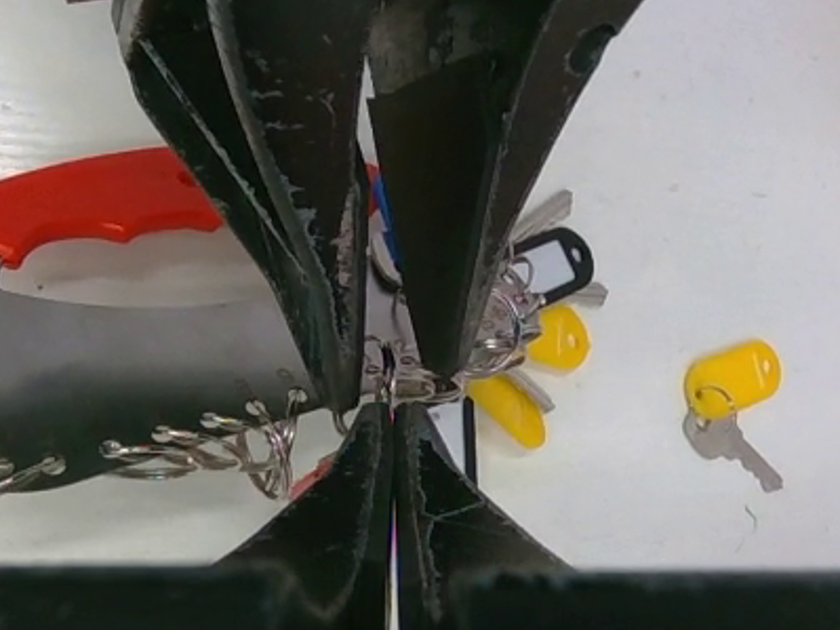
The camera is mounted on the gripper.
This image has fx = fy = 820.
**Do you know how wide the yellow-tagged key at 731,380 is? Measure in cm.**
About 2.2 centimeters across.

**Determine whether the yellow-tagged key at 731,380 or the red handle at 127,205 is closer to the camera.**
The red handle is closer to the camera.

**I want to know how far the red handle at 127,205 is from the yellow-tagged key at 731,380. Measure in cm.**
I get 21.7 centimeters.

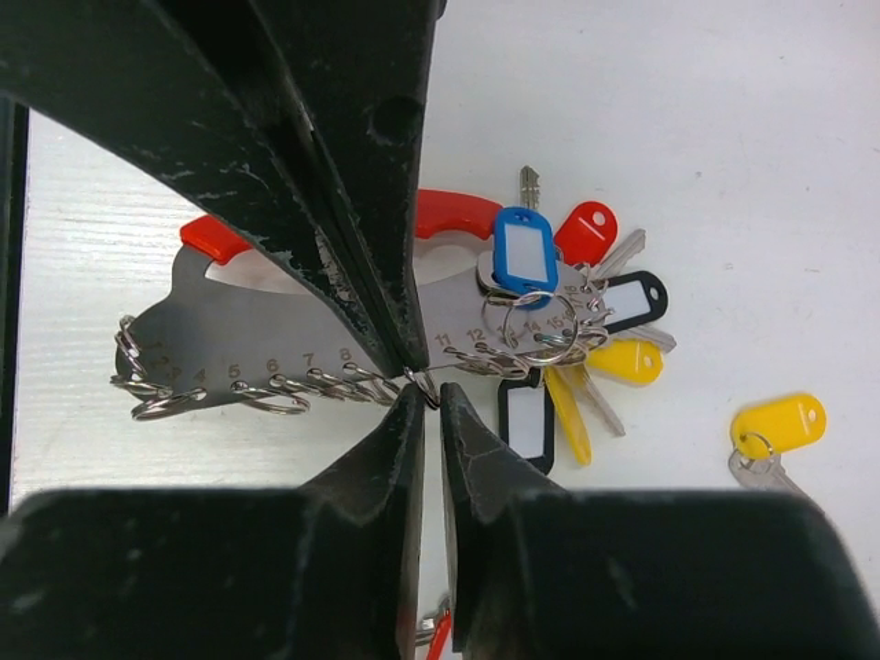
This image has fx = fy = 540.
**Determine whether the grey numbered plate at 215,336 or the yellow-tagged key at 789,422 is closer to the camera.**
The grey numbered plate is closer to the camera.

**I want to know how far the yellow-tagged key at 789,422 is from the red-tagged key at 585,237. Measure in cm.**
I get 12.2 centimeters.

